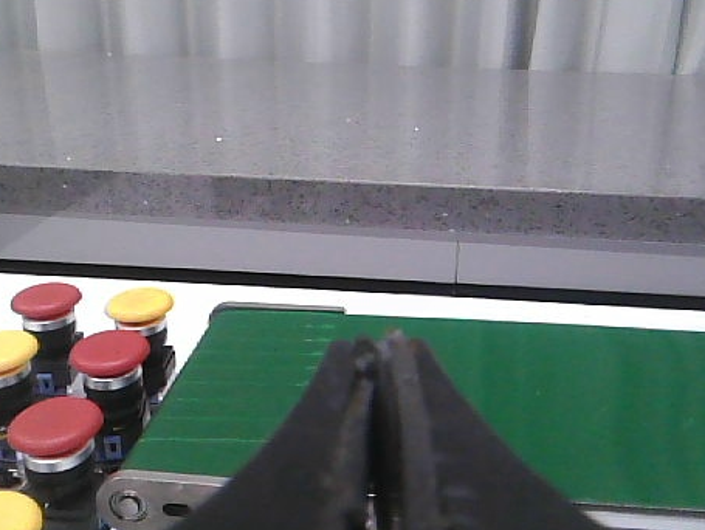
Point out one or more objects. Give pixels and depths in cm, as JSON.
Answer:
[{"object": "green belt", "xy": [575, 412], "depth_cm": 35.4}]

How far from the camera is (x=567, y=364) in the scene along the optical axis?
394 mm

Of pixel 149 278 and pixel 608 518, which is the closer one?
pixel 608 518

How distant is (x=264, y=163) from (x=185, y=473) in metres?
0.36

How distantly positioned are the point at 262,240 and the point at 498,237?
19.3cm

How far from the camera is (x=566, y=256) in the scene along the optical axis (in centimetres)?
60.8

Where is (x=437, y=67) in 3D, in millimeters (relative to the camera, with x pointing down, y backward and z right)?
(-307, -1160, 132)

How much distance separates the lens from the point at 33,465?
1.083 feet

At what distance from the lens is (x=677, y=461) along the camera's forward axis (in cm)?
32.3

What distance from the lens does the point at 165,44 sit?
1.15 meters

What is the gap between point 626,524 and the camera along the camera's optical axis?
0.30 m

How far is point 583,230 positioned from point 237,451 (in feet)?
1.17

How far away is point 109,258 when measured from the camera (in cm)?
66.0

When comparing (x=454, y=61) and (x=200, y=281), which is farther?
(x=454, y=61)

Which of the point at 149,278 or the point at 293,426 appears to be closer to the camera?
the point at 293,426

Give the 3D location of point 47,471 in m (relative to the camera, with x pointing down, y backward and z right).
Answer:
(0.086, -0.332, -0.128)

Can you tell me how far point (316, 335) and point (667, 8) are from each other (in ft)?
3.02

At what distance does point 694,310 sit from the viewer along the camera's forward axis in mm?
605
